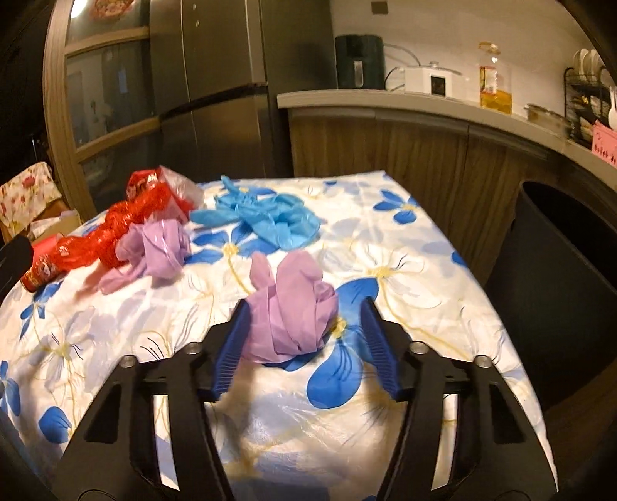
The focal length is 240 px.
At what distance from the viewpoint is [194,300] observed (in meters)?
0.162

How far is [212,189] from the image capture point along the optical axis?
373 millimetres

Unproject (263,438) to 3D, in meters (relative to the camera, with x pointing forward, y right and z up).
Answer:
(0.085, -0.021, -0.095)

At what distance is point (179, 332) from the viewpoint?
0.138 meters

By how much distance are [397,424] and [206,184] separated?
44.4 cm

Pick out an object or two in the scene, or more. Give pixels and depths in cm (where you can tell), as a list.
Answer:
- crumpled purple glove (289, 308): 11.5 cm
- black trash bin (571, 278)
- flowered worktop (405, 247): 22.1 cm

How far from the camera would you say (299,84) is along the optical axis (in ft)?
2.601

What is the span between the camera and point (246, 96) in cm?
64.3

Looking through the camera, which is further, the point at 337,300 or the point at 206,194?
the point at 206,194

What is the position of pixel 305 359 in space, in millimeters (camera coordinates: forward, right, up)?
(123, 0, -65)

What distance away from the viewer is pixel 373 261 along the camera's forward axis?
200 millimetres

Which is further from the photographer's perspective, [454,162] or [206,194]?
[454,162]

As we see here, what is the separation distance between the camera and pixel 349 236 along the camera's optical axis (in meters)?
0.236

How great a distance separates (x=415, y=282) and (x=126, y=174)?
4.428ft

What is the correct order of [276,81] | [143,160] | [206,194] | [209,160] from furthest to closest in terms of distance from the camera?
[143,160] > [209,160] > [276,81] > [206,194]

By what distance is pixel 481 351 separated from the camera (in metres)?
0.114

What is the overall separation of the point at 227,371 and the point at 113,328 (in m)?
0.144
